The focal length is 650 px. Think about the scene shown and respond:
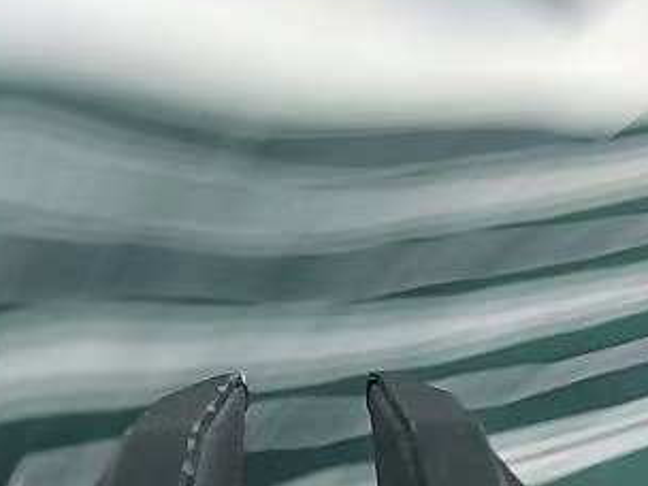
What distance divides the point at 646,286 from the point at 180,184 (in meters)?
0.14

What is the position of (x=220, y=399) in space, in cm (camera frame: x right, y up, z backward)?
(-1.3, -2.0, -7.9)

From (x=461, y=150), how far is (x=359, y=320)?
78mm

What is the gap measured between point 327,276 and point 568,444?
0.07 m

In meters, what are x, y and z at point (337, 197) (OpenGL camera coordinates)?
(0.004, 0.012, -0.181)

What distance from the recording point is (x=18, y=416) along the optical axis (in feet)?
0.37

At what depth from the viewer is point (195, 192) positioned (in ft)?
0.54

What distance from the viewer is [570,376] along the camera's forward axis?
0.17m

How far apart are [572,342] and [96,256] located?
122mm

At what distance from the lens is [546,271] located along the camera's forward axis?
189 millimetres

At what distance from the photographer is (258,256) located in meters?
0.16

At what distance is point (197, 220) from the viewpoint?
0.520ft

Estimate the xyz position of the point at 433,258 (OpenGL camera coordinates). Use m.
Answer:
(0.029, -0.005, -0.179)

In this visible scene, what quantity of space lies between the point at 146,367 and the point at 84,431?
19 mm

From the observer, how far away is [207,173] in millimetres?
169

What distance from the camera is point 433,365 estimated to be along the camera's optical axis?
155mm

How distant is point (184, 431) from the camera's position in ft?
0.23
